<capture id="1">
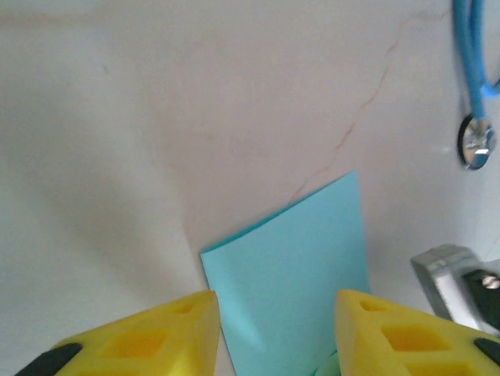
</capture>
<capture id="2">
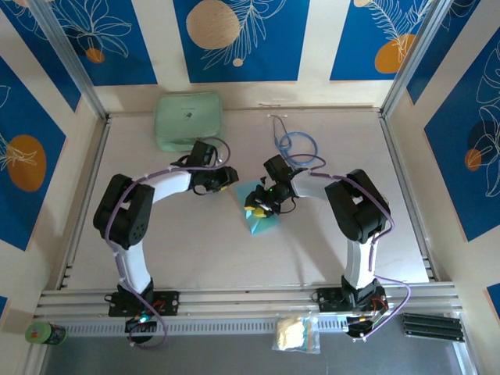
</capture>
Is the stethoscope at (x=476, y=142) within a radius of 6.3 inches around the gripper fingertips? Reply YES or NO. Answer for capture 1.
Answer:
NO
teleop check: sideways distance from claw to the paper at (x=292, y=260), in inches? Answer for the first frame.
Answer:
0.3 inches to the right
